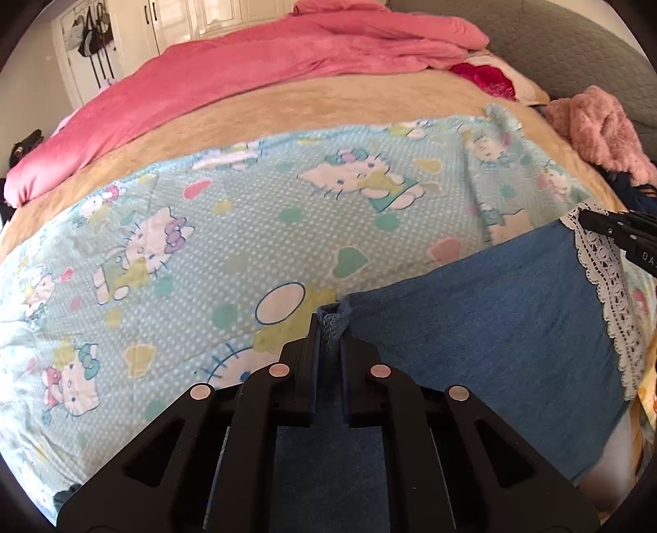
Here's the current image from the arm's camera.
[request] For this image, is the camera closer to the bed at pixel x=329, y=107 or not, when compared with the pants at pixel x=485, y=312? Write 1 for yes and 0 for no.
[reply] 0
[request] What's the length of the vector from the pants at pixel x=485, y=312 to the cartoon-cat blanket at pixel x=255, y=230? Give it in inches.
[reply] 7.2
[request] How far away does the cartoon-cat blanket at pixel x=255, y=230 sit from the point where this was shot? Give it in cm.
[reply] 20.7
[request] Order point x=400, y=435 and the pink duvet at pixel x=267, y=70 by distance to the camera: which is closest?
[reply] point x=400, y=435
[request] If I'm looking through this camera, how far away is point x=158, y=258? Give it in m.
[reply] 0.194
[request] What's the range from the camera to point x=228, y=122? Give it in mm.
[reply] 353
